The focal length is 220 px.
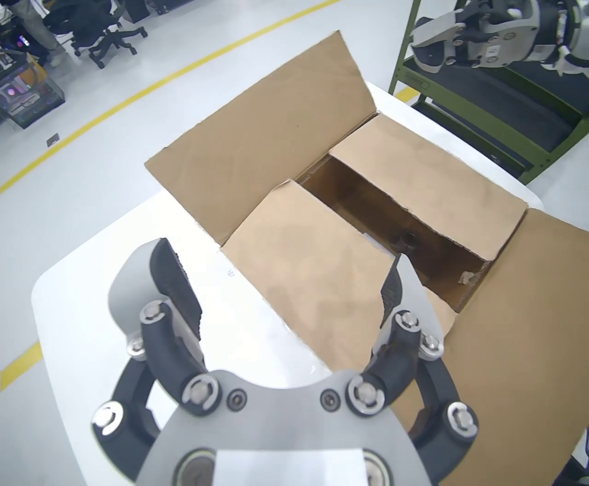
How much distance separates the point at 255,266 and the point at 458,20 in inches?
13.19

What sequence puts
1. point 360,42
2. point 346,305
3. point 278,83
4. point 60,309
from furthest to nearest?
point 360,42, point 60,309, point 278,83, point 346,305

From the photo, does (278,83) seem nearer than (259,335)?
Yes

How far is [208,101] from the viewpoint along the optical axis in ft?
5.265

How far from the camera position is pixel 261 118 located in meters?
0.283

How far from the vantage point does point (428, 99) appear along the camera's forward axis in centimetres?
119.2

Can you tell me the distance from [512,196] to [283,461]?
36.2cm

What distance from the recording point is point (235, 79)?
168.6 cm

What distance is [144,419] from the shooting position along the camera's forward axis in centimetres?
7.1

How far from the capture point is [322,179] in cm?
33.9

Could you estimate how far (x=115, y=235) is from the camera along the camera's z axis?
0.485 m

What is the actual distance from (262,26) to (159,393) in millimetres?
2914

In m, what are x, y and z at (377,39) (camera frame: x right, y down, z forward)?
(0.779, -1.776, 1.765)

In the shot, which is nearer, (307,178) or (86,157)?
(307,178)

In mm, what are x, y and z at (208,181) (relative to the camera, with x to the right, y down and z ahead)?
(-100, -83, 278)

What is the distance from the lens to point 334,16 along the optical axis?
1.985 meters

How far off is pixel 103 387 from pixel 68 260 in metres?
0.300

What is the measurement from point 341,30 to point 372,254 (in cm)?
259.8

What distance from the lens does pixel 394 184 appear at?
26.7 centimetres

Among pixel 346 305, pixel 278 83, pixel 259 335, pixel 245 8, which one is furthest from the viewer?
pixel 245 8

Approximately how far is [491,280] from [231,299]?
0.372 m

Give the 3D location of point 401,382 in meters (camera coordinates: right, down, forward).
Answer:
(0.035, 0.042, 0.065)
